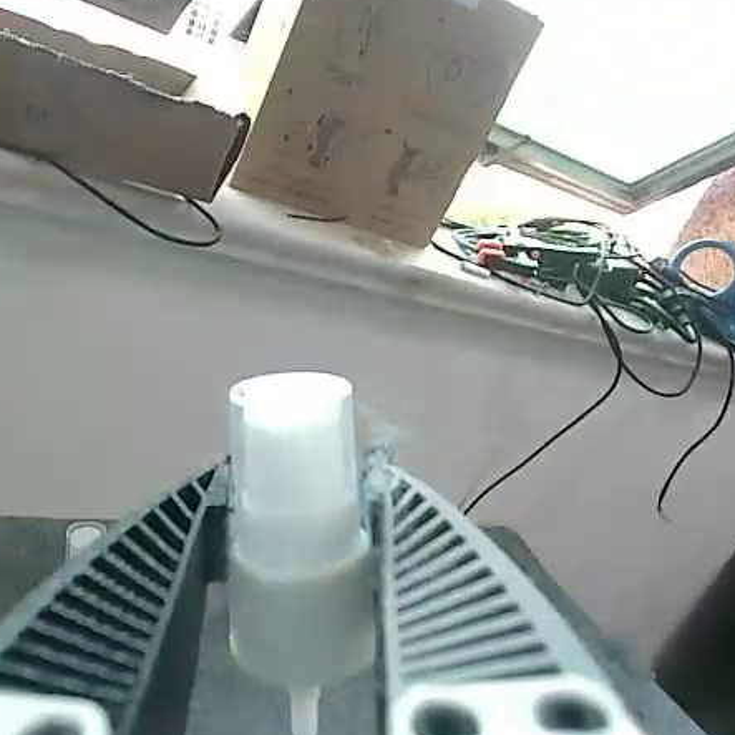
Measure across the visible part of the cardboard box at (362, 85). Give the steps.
Physical size ≈ 18.5 cm
Endpoints: (249, 47), (489, 129)
Size in the image = √((489 − 249)² + (129 − 47)²) = 254 px
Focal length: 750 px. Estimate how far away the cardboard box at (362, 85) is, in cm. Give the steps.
Depth = focal length × physical size / size in the image = 750 × 18.5 / 254 = 54.6 cm
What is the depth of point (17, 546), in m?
0.52
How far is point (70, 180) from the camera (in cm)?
38.7
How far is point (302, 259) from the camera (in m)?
0.49
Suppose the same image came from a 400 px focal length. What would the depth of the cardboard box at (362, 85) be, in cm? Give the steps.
Depth = focal length × physical size / size in the image = 400 × 18.5 / 254 = 29.1 cm
